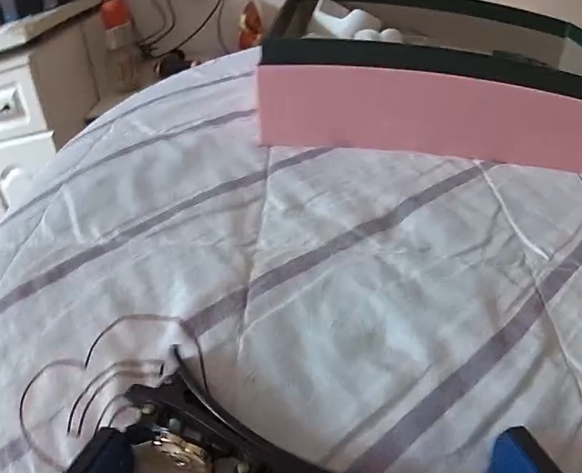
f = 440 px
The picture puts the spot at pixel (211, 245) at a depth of 16.5 centimeters.
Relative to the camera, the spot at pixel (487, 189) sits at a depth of 19.7 centimeters.
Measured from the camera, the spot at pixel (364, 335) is 13.1 centimeters away.
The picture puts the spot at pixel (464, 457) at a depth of 9.8 centimeters.
